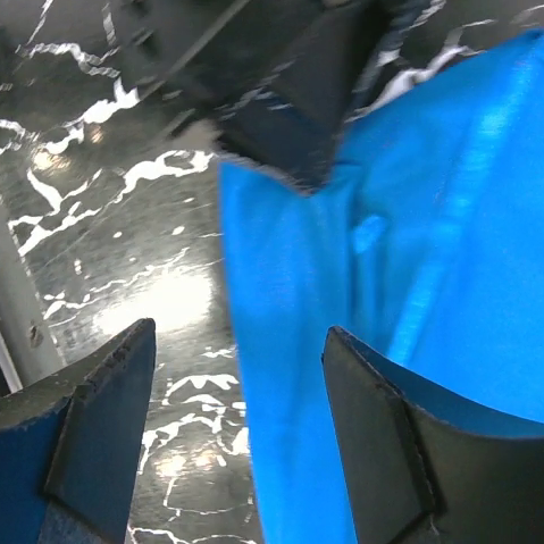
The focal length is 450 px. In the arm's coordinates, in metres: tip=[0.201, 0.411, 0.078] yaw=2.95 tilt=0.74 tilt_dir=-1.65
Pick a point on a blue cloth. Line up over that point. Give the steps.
Blue cloth: pixel (445, 245)
Going straight down, the gripper lands at: (249, 300)
Error right in the image ≈ 0.084 m
Error up in the image ≈ 0.025 m
Image right, in the arm's axes = (cos(yaw), sin(yaw)) = (cos(2.95), sin(2.95)) = (-0.982, 0.190)
Image up, in the arm's axes = (-sin(yaw), cos(yaw)) = (-0.190, -0.982)
Move = error right · image right + error up · image up = 0.084 · (-0.982, 0.190) + 0.025 · (-0.190, -0.982) = (-0.087, -0.009) m
New position = tip + move = (0.201, 0.411) + (-0.087, -0.009) = (0.114, 0.402) m
Length of the move = √((-0.087)² + (-0.009)²) = 0.087 m
Lined up already (within 0.02 m)? 0.087 ≥ 0.02, so no
